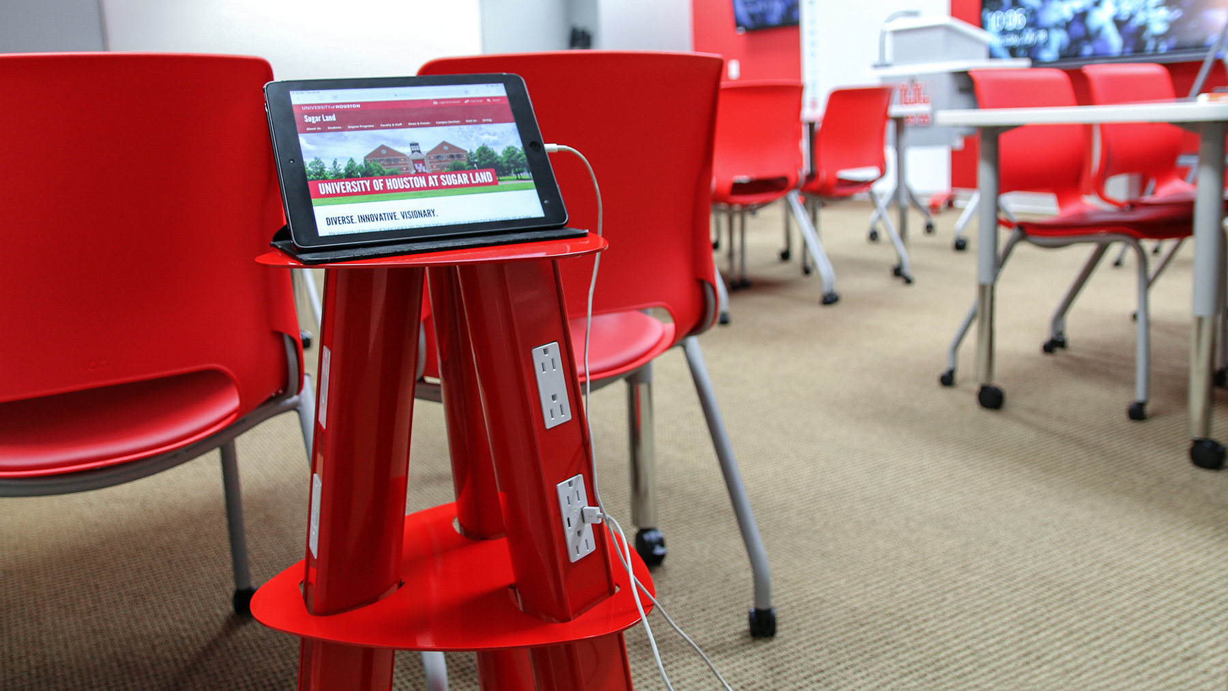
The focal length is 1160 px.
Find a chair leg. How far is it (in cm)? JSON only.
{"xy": [735, 493], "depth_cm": 157.8}
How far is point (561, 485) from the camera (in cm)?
101.8
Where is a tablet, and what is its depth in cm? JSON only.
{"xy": [411, 162], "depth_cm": 101.1}
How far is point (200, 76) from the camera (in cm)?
110.2
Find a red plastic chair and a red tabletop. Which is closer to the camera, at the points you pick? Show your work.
Red plastic chair: pixel (640, 237), depth ≈ 142.5 cm
Red tabletop: pixel (457, 255), depth ≈ 92.6 cm
Comparison: 92.6 < 142.5
Closer: red tabletop
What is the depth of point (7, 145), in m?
1.038
